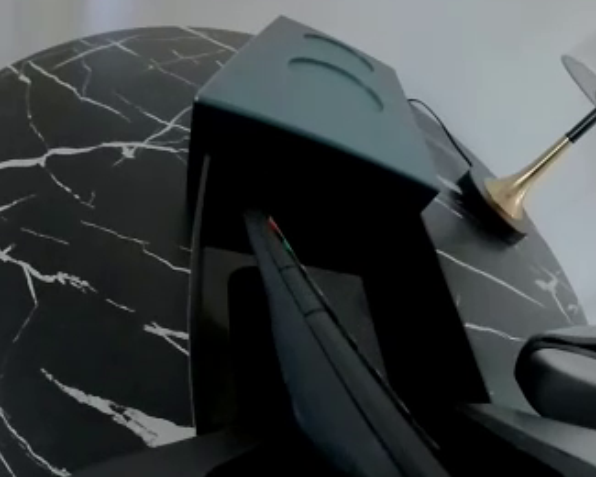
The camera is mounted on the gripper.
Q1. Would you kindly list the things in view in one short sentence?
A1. I can see a dark teal box, a lamp with a cord, a round black table with white veins, and dark gripper parts.

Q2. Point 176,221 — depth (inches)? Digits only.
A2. 7.0

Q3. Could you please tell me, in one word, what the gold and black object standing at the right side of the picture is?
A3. Lamp.

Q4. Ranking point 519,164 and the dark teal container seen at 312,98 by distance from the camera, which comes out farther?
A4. point 519,164

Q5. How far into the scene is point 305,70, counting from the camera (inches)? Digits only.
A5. 8.1

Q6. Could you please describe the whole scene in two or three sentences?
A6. A dark teal box with curved grooves on its top rests on a round, black marble-patterned table, with a dark open area facing the camera. A lamp with a gold and black stem stands to the right, in front of a pale grey background. Dark parts of the gripper reach in from the bottom of the view.

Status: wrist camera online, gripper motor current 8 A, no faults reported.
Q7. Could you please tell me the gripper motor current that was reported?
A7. The reported gripper motor current is 8 A.

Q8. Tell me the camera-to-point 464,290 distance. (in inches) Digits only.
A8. 8.4

